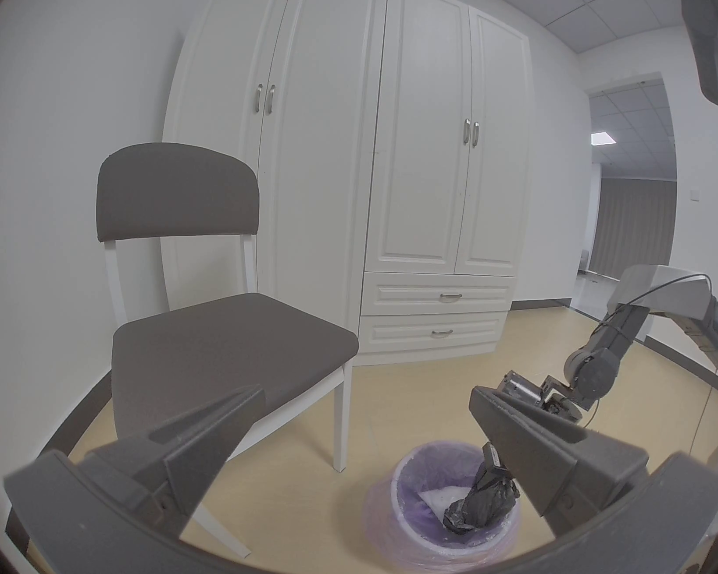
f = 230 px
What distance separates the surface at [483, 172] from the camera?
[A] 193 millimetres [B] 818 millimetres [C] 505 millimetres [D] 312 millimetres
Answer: B
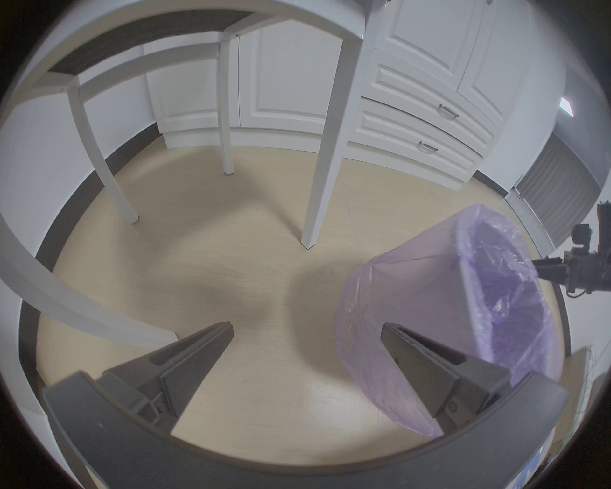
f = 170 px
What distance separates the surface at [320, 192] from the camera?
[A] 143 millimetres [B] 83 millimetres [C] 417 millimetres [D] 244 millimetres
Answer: D
